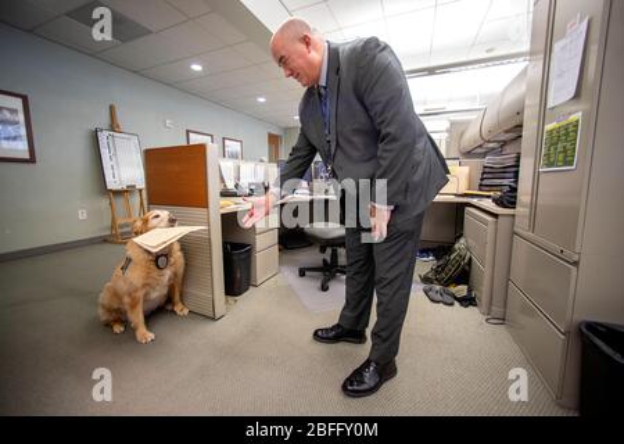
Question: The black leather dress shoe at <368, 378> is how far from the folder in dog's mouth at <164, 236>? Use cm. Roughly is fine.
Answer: Roughly 102 cm

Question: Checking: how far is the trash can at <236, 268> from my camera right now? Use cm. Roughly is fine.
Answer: Roughly 195 cm

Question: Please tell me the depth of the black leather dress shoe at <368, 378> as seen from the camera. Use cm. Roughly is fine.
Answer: Roughly 120 cm

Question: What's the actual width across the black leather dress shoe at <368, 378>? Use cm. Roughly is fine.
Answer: Roughly 12 cm

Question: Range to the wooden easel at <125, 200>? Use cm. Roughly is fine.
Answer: Roughly 369 cm

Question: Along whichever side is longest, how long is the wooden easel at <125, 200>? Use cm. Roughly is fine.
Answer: Roughly 153 cm

